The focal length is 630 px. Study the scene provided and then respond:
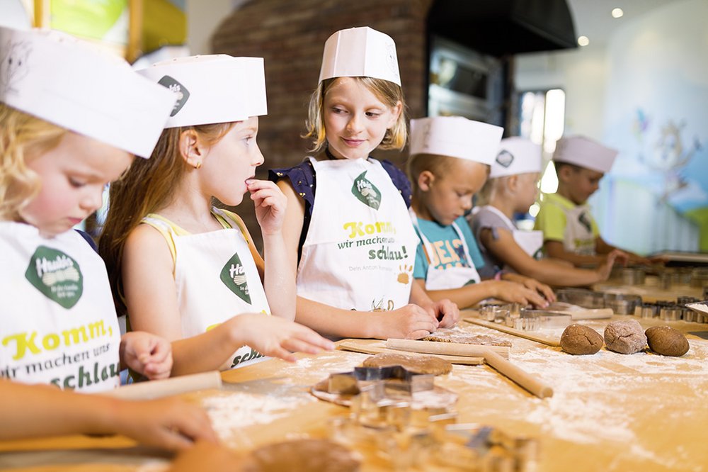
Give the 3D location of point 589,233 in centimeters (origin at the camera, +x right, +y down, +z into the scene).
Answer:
(134, -1, 361)

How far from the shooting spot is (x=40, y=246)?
103 centimetres

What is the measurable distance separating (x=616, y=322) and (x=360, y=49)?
96cm

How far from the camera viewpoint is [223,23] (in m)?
6.36

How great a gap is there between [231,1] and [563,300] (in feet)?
17.4

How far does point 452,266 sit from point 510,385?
4.13 ft

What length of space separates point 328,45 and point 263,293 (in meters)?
0.78

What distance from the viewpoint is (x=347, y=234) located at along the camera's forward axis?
1.76 m

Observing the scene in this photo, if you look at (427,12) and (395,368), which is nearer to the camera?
(395,368)

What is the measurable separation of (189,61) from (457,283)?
1.35m

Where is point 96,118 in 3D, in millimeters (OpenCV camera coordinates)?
(-391, -179, 963)

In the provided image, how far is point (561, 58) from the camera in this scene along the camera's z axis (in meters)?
8.91

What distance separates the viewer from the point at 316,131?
1826mm

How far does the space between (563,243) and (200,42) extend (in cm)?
431

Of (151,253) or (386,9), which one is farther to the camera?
(386,9)

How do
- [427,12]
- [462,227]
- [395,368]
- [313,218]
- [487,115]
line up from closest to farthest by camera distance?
1. [395,368]
2. [313,218]
3. [462,227]
4. [427,12]
5. [487,115]

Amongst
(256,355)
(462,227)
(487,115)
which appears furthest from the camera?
(487,115)

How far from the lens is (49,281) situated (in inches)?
40.5

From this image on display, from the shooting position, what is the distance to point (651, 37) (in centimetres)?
722

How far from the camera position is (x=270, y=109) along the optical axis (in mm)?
5898

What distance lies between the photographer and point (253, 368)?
118 cm

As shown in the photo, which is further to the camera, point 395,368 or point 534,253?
point 534,253

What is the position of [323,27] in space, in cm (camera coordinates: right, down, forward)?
(-26, -175, 534)
